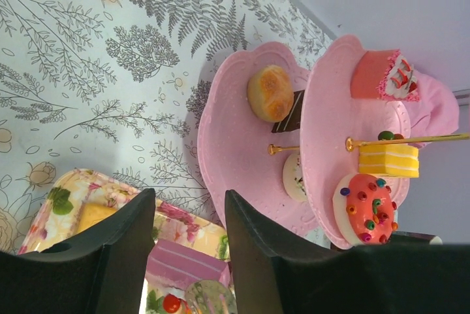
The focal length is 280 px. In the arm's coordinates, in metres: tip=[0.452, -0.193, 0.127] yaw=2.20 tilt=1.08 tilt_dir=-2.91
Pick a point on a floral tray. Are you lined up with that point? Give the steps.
Floral tray: at (178, 227)
Going straight down, the gripper lands at: (117, 190)
Offset right in the picture ≈ 0.068 m
Offset up in the picture ≈ -0.038 m
Picture right, in the arm's axes = (cos(yaw), sin(yaw)) = (cos(2.20), sin(2.20)) = (-0.589, 0.808)
Picture up, in the arm's axes = (-sin(yaw), cos(yaw)) = (-0.808, -0.589)
Move = offset right × picture right + offset up × picture up = 0.068 × (-0.589, 0.808) + (-0.038) × (-0.808, -0.589) = (-0.009, 0.077) m
Target = tip + move = (0.452, -0.193) + (-0.009, 0.077) = (0.443, -0.116) m
Distance to move = √((-0.009)² + 0.077²) = 0.078 m
Lined up (within 0.02 m)? 0.078 ≥ 0.02, so no
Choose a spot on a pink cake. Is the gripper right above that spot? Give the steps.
Pink cake: at (384, 80)
Going straight down, the gripper lands at: (117, 190)
Offset right in the picture ≈ 0.200 m
Offset up in the picture ≈ 0.102 m
Picture right, in the arm's axes = (cos(yaw), sin(yaw)) = (cos(2.20), sin(2.20)) = (-0.589, 0.808)
Picture up, in the arm's axes = (-sin(yaw), cos(yaw)) = (-0.808, -0.589)
Move = offset right × picture right + offset up × picture up = 0.200 × (-0.589, 0.808) + 0.102 × (-0.808, -0.589) = (-0.200, 0.102) m
Target = tip + move = (0.452, -0.193) + (-0.200, 0.102) = (0.252, -0.091) m
Distance to move = √((-0.200)² + 0.102²) = 0.225 m
Lined up (within 0.02 m)? 0.225 ≥ 0.02, so no
